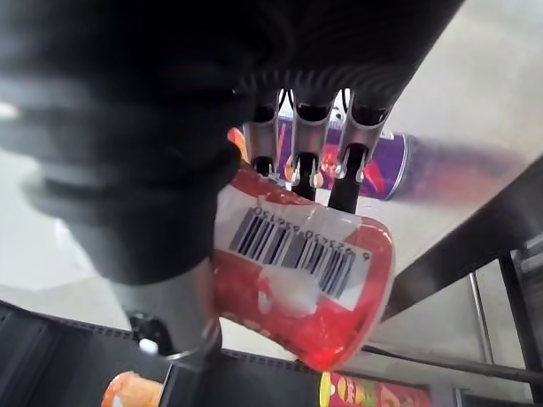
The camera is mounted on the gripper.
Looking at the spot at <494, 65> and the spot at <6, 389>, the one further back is the spot at <6, 389>.
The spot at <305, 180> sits sixteen centimetres from the camera.
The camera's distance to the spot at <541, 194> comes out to seventeen centimetres.
